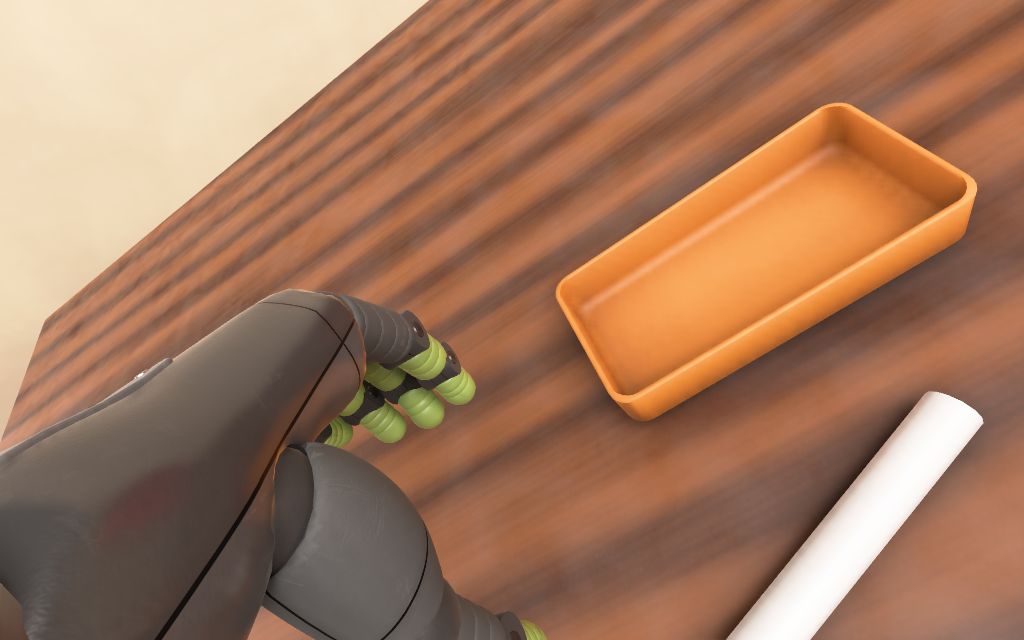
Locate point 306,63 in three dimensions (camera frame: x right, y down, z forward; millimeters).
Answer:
(-400, -500, 1021)

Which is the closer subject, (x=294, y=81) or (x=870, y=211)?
(x=870, y=211)

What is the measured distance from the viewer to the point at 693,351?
0.246 meters

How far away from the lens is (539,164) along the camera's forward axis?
37.4 cm

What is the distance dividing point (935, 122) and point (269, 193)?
572 millimetres

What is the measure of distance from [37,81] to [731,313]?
1.209 meters

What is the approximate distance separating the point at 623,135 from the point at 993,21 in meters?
0.187

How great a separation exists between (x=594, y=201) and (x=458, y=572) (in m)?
0.226

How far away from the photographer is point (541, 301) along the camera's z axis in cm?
31.3

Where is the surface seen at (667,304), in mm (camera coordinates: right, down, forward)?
(79, -8, 265)

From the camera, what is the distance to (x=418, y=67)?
54.3 cm

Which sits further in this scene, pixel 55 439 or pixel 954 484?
pixel 954 484

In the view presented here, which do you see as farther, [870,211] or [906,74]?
[906,74]

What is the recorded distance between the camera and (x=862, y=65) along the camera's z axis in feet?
0.924

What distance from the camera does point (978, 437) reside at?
7.29 inches

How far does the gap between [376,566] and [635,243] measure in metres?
0.210

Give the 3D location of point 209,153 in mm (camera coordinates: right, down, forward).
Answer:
(-624, -344, 1081)

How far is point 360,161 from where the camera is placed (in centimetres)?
50.8

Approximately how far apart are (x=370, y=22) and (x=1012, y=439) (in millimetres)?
1120

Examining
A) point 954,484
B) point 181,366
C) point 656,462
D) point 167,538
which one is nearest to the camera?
point 167,538

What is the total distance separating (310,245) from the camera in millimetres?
478

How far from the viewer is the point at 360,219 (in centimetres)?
45.7

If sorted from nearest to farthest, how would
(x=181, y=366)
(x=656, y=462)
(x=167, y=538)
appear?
(x=167, y=538) < (x=181, y=366) < (x=656, y=462)
